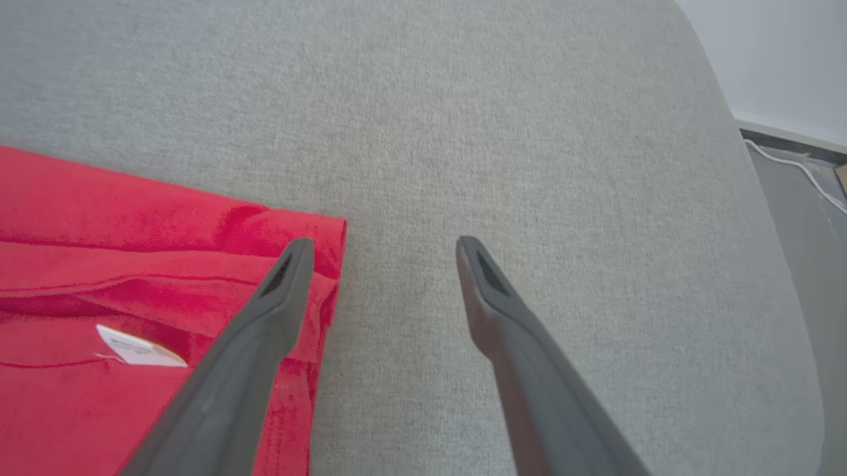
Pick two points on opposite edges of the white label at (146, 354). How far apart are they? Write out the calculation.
True span ≈ 3.1 cm
Edges: (103, 340), (181, 366)
Span in the image = √((181 − 103)² + (366 − 340)²) = 82 px
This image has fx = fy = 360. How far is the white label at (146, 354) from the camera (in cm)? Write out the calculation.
Distance from the camera = focal length × true span / span in the image = 360 × 3.1 / 82 = 13.6 cm
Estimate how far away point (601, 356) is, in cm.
19.6
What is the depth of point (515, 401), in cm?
6.7
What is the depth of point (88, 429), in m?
0.143
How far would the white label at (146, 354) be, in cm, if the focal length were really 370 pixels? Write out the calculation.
Distance from the camera = focal length × true span / span in the image = 370 × 3.1 / 82 = 14.0 cm
